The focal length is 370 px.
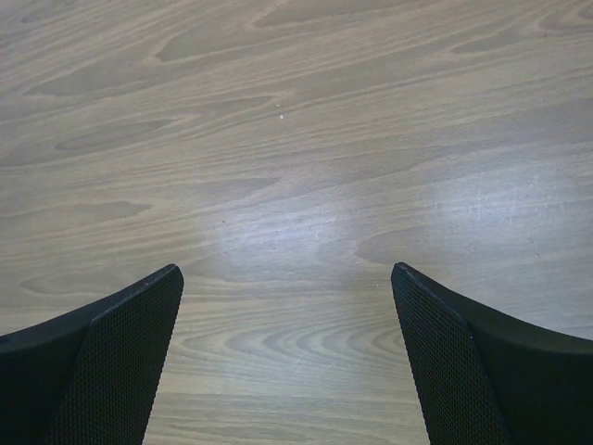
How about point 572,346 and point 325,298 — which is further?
point 325,298

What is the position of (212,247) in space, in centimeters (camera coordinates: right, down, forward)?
(-7.7, 2.0, 32.4)

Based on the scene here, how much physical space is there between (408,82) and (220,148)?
0.167 metres

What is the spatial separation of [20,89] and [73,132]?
0.352 feet

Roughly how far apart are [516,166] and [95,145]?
388mm

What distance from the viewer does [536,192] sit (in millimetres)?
244

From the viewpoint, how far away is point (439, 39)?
0.272 meters

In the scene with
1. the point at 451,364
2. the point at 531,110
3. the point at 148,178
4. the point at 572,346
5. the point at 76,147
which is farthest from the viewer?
the point at 76,147

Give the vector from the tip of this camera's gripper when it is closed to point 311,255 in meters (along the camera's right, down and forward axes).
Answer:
(0.016, 0.005, 0.144)

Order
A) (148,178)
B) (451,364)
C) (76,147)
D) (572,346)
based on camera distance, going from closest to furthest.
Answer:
(572,346) < (451,364) < (148,178) < (76,147)

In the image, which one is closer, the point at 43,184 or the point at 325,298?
the point at 325,298

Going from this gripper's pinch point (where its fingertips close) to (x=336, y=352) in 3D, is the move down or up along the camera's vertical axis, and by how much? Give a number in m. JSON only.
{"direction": "down", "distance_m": 0.080}

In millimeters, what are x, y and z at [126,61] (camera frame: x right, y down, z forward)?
(-178, -168, 372)

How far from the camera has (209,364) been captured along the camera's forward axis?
0.317 meters

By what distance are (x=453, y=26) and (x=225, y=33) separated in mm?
197

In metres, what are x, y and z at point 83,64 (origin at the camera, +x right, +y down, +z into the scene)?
(-0.235, -0.174, 0.392)

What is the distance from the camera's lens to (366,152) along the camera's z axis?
0.933 feet

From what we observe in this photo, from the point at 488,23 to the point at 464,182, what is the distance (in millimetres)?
117

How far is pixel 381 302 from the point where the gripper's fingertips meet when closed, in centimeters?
14.7

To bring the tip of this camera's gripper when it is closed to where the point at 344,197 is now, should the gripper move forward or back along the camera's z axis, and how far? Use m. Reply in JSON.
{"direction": "forward", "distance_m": 0.139}

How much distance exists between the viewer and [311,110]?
302mm

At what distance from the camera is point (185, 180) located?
1.110 feet

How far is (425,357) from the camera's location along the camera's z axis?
111 millimetres

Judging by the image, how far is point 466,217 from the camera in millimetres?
258

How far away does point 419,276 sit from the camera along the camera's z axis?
0.413 ft

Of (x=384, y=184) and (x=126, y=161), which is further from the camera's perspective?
(x=126, y=161)

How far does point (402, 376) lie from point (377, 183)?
0.475ft
